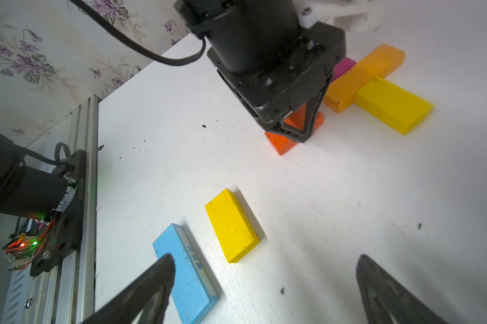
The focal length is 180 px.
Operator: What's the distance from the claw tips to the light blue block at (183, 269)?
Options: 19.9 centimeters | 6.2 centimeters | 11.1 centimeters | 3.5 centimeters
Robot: 11.1 centimeters
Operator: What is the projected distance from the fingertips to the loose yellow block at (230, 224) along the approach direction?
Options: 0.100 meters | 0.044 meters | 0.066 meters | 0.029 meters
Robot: 0.066 meters
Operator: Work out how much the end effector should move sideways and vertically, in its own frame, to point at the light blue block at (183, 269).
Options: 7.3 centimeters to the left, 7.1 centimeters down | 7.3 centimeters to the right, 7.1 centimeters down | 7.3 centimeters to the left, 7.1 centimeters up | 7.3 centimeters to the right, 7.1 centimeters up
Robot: 7.3 centimeters to the left, 7.1 centimeters down
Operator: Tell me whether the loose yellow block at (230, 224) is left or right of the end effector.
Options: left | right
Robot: left
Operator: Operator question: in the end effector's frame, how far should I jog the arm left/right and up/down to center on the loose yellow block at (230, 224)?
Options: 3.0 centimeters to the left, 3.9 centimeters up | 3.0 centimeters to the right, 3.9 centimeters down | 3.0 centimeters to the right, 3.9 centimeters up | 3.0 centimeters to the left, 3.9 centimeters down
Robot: 3.0 centimeters to the left, 3.9 centimeters down
